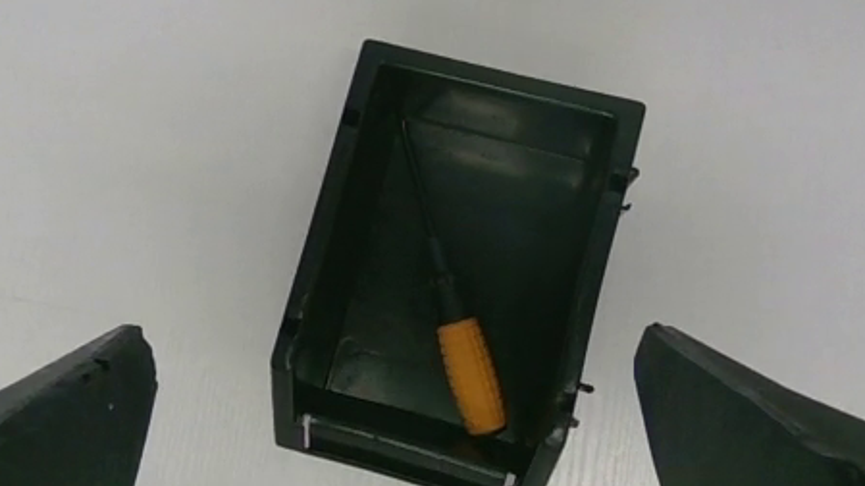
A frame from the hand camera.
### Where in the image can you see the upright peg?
not visible

### Find the bin and give the pixel.
(324, 257)

